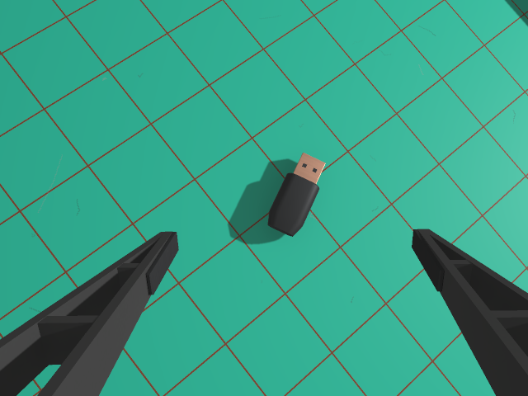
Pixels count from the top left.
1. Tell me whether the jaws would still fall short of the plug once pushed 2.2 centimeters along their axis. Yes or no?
Yes
